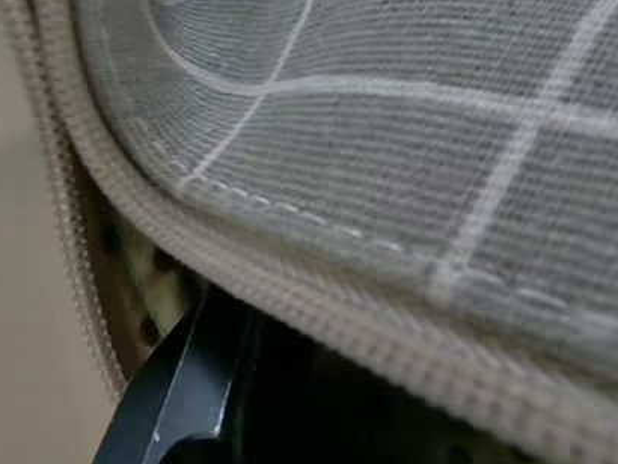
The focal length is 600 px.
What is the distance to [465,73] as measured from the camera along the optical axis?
0.06 metres

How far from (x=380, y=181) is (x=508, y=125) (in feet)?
0.04

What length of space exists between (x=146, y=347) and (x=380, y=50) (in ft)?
0.16

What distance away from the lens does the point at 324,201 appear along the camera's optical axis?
0.210 feet

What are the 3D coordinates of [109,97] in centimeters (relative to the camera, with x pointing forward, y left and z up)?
(6.3, 2.1, 1.4)

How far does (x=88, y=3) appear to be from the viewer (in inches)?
2.46

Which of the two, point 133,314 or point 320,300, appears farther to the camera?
point 133,314

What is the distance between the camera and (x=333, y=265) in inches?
2.17

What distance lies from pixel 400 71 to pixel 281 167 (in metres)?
0.02

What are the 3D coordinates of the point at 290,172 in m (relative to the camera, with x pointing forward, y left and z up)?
(0.068, 0.002, 0.007)

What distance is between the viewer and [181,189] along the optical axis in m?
0.06

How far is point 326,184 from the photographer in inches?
2.53

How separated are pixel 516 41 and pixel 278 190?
0.03 meters

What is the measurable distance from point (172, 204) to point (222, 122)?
0.01 metres

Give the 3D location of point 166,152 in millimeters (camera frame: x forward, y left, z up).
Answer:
(63, 15, 8)

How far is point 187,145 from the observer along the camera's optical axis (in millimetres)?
65

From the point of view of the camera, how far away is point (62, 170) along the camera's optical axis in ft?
0.22

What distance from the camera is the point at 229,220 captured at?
6.1 cm

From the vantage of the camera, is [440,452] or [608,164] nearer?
[608,164]
